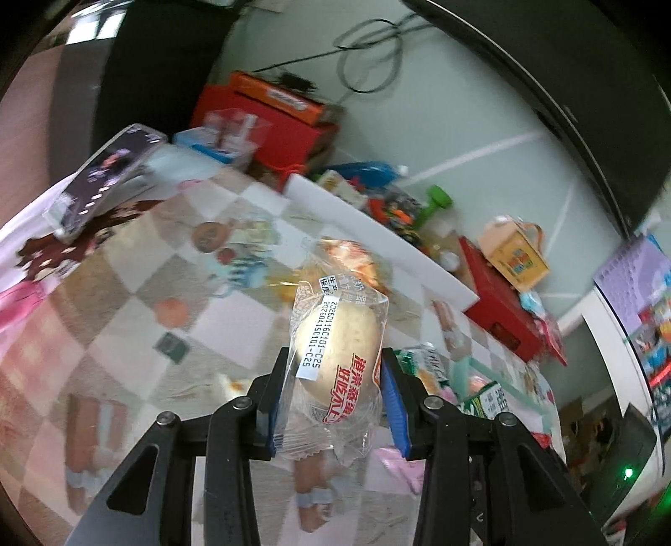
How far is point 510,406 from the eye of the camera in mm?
346

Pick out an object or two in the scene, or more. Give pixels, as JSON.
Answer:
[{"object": "glossy clear plastic wrapper", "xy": [336, 357]}]

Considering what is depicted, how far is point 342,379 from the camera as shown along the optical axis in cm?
9.1

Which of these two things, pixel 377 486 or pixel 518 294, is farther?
pixel 518 294

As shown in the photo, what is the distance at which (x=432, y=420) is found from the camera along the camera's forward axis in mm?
69

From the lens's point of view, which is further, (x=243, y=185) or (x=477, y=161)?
(x=477, y=161)

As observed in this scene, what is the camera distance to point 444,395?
0.241 meters

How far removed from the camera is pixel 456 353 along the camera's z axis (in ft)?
1.180

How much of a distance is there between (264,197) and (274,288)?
0.153m

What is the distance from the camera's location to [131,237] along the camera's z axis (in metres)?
0.177

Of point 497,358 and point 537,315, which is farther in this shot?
point 537,315

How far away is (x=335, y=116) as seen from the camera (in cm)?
52.2

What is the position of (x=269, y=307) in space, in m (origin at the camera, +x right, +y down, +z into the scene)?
(-0.063, 0.018, 0.246)

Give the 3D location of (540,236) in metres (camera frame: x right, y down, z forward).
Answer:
(0.616, -0.158, 0.577)

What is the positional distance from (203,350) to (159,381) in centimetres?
4.6

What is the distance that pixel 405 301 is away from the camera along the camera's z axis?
0.365 meters

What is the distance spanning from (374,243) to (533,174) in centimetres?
56.6

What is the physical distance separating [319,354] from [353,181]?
0.525m
